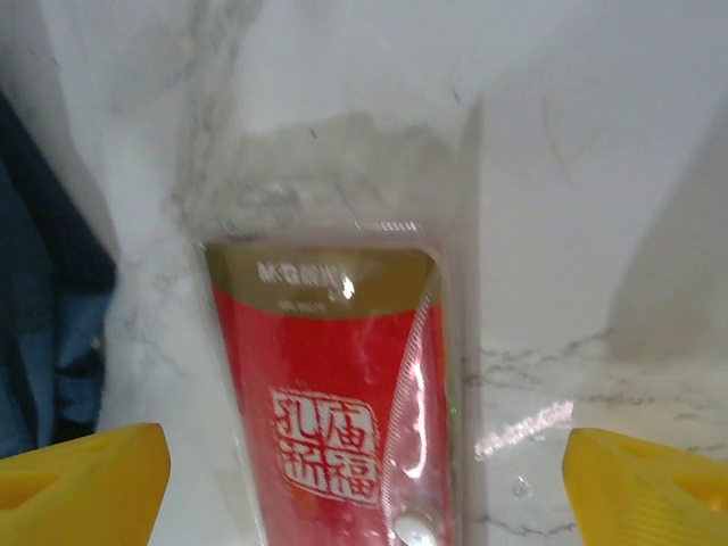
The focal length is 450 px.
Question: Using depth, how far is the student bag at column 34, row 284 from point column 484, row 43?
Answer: Just about 16.5 centimeters.

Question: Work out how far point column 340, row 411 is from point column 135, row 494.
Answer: Around 5.5 centimeters, point to point.

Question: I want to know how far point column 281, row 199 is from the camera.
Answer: Close to 12.2 centimeters.

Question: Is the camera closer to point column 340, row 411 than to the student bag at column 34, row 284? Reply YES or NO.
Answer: YES.

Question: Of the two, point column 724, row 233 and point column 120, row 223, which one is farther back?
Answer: Point column 120, row 223 is more distant.

